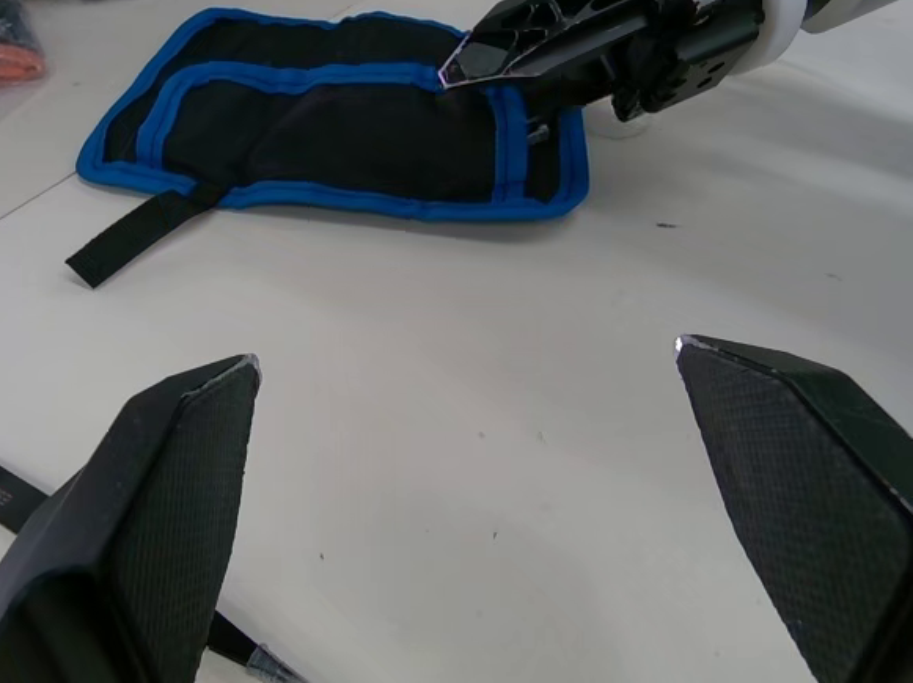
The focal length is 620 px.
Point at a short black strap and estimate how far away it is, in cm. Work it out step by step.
Location: (167, 211)
Endpoints: (78, 274), (209, 184)
Apparent size = sqrt((209 - 78)^2 + (274 - 184)^2) = 159 px
True size: about 6.3 cm
Distance from the camera = focal length * true size / apparent size = 620 * 6.3 / 159 = 24.6 cm
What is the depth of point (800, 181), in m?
0.268
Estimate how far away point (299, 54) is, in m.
0.301
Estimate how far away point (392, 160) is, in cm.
25.3
